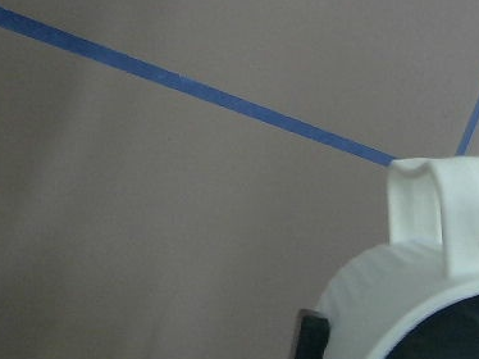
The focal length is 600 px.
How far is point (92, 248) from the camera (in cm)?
37.5
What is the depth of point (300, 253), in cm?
45.8
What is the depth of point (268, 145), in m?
0.424
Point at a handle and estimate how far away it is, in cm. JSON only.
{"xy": [456, 203], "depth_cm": 15.7}
